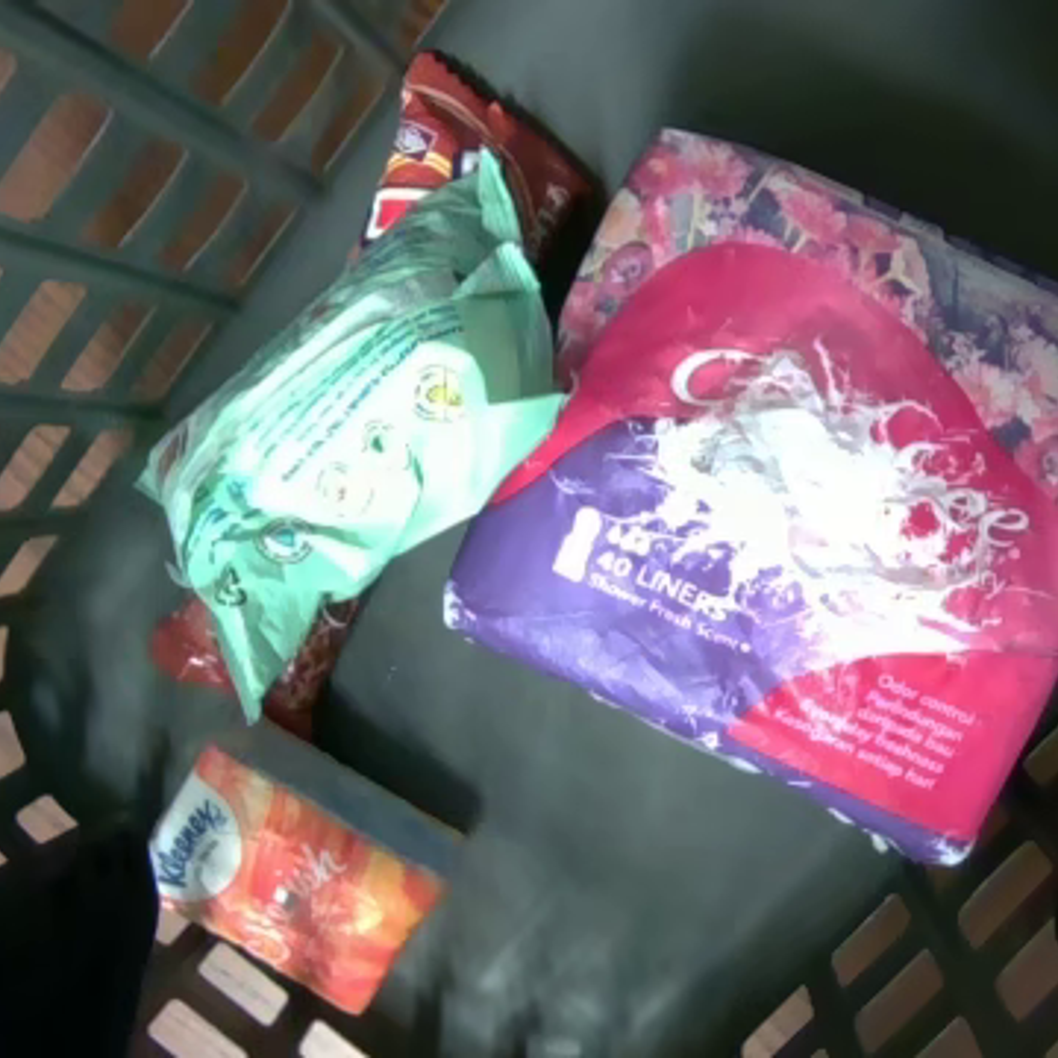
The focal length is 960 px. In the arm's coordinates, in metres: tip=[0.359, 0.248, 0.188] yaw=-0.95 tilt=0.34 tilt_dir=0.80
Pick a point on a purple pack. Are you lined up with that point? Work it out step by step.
Purple pack: at (830, 559)
Where the gripper would land: (628, 623)
Error right in the picture ≈ 0.042 m
Error up in the picture ≈ 0.016 m
Picture right, in the arm's axes = (cos(yaw), sin(yaw)) = (cos(-0.95), sin(-0.95)) = (0.582, -0.813)
Picture up, in the arm's axes = (-sin(yaw), cos(yaw)) = (0.813, 0.582)
Move = error right · picture right + error up · picture up = 0.042 · (0.582, -0.813) + 0.016 · (0.813, 0.582) = (0.037, -0.025) m
Target = tip + move = (0.359, 0.248) + (0.037, -0.025) = (0.396, 0.223) m
Length of the move = √(0.037² + (-0.025)²) = 0.045 m
Lined up (within 0.02 m)? 0.045 ≥ 0.02, so no
